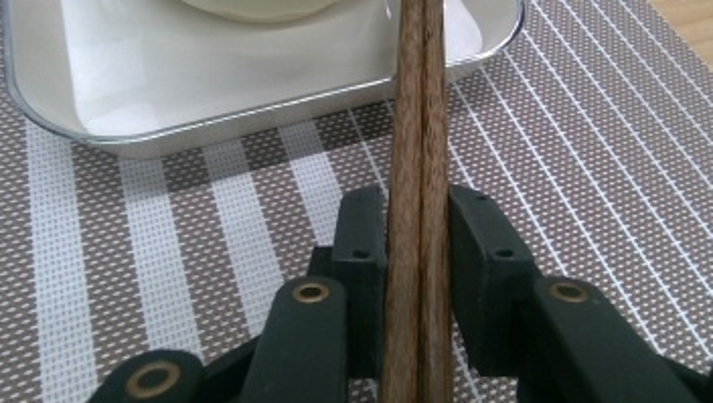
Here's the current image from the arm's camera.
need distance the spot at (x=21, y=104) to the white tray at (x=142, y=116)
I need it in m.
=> It comes to 0.029 m.
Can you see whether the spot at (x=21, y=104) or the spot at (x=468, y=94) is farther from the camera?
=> The spot at (x=468, y=94) is more distant.
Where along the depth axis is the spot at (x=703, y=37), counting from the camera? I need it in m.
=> 0.172 m.
